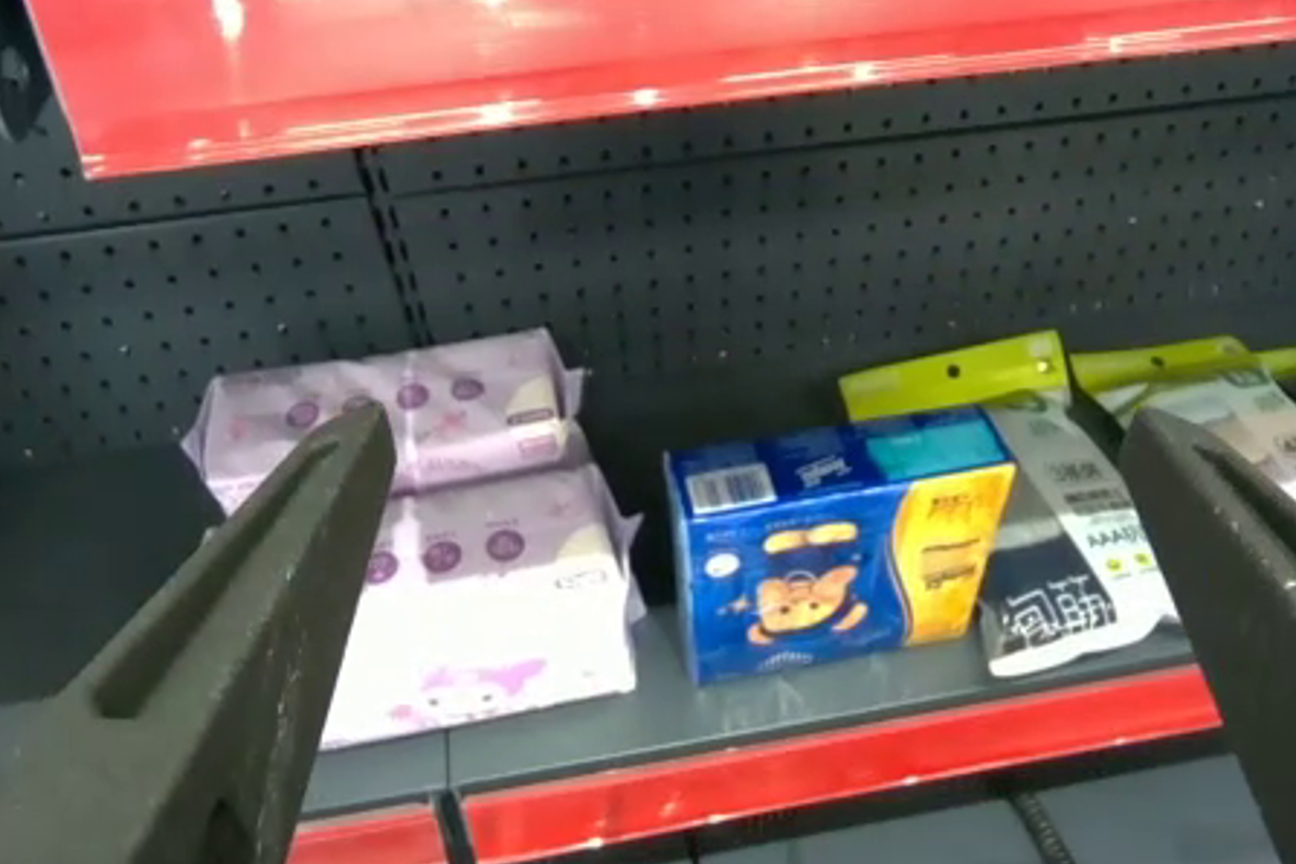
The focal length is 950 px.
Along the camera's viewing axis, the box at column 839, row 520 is 18 in out.
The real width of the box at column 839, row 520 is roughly 6 in.
